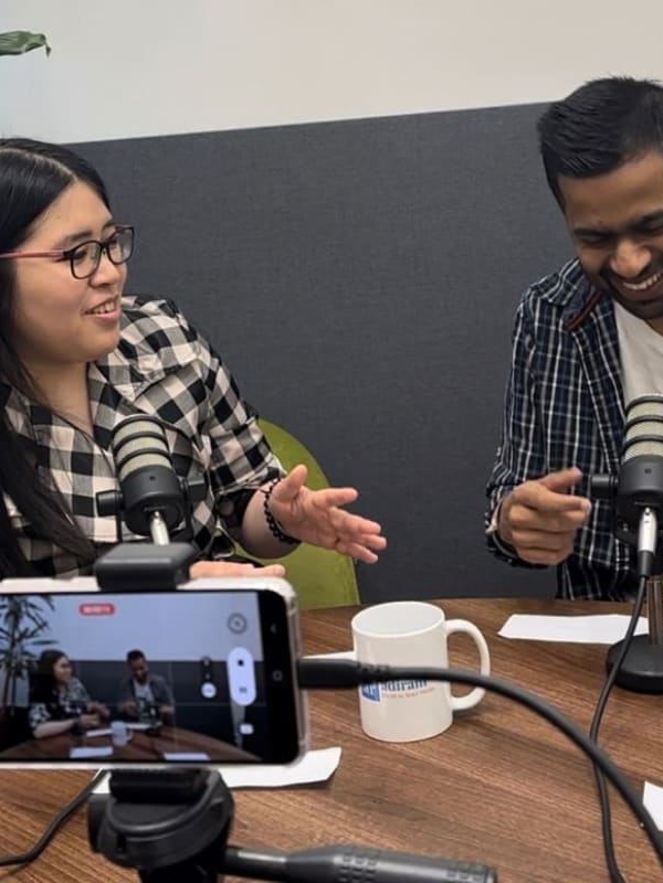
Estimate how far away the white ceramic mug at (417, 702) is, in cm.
89.1
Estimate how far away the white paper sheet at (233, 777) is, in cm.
83.9
